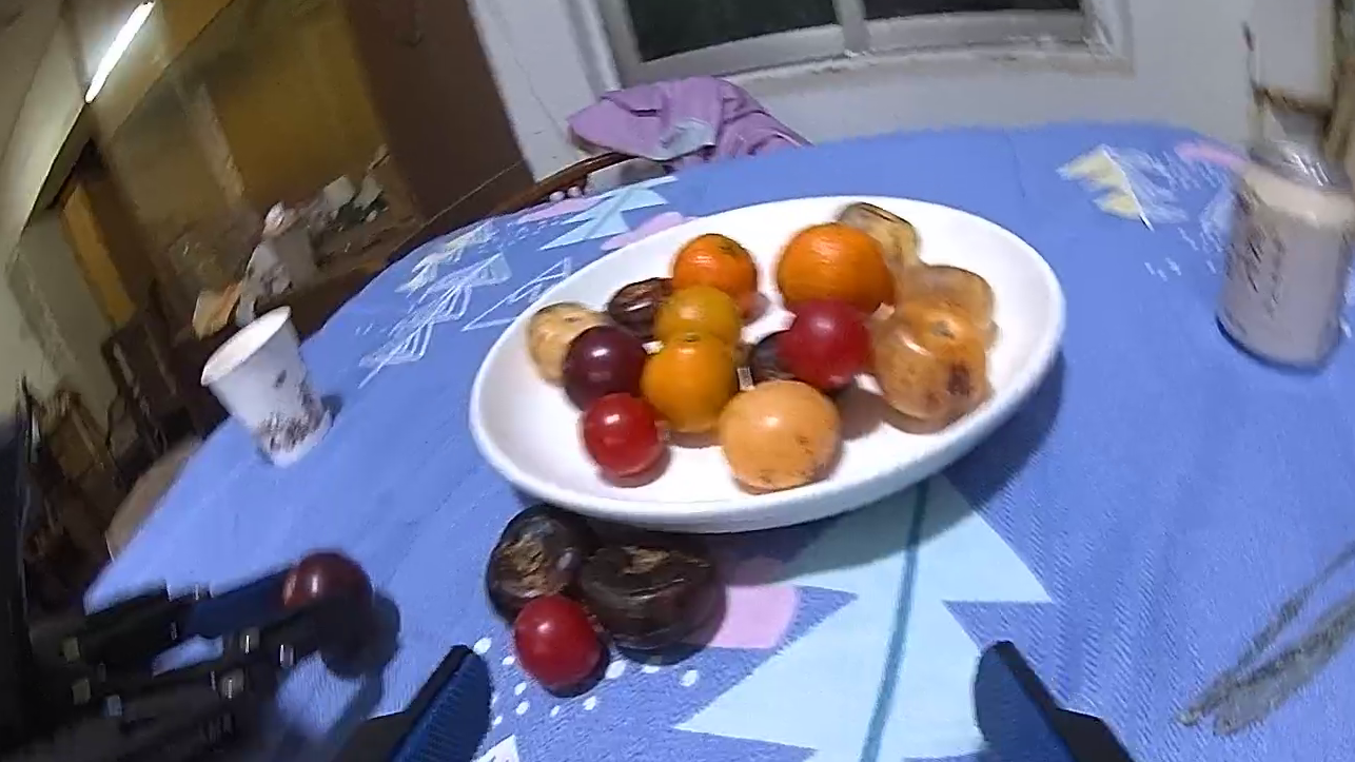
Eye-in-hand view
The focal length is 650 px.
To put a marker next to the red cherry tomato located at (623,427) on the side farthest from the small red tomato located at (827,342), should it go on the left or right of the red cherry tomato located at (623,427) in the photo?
left
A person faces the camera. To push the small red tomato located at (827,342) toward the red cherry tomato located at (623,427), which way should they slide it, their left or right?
right
